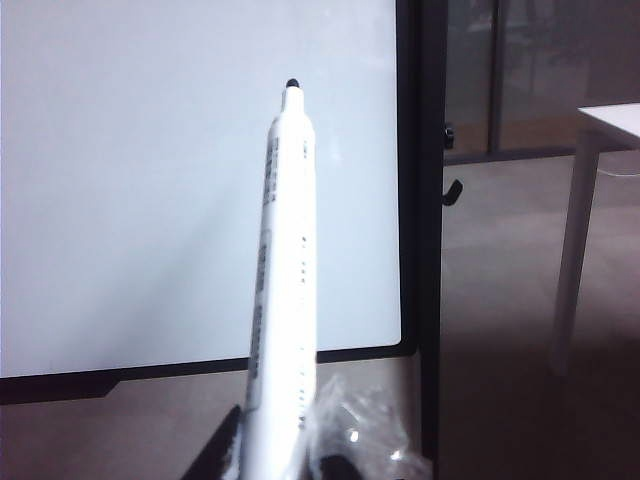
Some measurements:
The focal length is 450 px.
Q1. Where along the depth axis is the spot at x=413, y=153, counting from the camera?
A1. Roughly 15.8 inches from the viewpoint.

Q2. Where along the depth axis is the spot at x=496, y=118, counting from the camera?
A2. Roughly 116.3 inches from the viewpoint.

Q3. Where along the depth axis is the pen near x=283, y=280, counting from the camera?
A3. Roughly 4.2 inches from the viewpoint.

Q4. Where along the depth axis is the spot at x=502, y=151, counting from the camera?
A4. Roughly 119.8 inches from the viewpoint.

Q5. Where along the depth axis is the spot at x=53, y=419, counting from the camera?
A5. Roughly 58.2 inches from the viewpoint.

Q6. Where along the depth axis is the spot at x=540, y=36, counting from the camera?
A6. Roughly 107.6 inches from the viewpoint.

